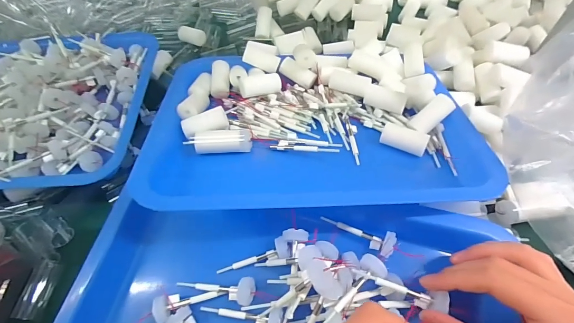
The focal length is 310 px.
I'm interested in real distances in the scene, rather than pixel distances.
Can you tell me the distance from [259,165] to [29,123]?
9.60 inches

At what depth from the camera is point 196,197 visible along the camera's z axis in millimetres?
243

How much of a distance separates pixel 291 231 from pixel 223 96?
0.173 meters

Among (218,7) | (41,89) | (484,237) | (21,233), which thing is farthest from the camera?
(218,7)

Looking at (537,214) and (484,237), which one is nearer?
(484,237)

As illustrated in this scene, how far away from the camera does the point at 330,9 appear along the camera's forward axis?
0.424m

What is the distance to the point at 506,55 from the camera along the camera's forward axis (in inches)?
12.15

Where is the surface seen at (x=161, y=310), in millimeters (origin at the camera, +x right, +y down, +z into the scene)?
(-99, 117, 242)

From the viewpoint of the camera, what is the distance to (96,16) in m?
0.482

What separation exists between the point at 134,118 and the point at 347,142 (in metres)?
0.234

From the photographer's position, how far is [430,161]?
276 mm

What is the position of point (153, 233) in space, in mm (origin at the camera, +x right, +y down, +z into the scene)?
(-125, 68, 291)

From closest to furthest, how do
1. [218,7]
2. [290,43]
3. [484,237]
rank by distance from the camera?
[484,237] < [290,43] < [218,7]

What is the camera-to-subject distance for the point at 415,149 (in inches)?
10.98

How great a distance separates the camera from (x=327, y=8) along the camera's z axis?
0.424m

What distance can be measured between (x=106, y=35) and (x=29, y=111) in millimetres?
138

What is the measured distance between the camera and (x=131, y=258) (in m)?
0.276

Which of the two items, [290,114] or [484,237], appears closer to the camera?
[484,237]

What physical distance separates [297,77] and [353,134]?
0.102 m

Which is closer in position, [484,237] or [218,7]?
[484,237]

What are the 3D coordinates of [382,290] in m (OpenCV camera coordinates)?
(0.072, 0.097, 0.230)

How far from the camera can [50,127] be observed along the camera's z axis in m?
0.334

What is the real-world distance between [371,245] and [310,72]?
0.654ft
